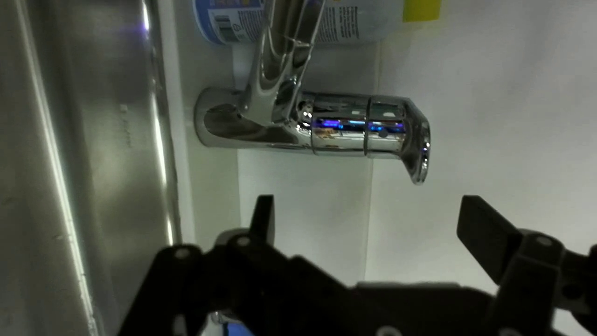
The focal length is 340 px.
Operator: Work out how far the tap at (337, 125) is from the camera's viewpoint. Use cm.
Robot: Its depth is about 29 cm.
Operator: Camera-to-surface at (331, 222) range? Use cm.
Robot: Its depth is about 41 cm.
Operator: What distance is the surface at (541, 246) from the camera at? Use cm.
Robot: About 11 cm.
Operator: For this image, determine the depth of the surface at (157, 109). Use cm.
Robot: 29 cm, roughly.
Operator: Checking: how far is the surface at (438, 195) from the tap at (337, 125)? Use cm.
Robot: That's roughly 17 cm.
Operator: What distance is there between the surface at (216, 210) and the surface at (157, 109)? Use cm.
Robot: The distance is about 13 cm.
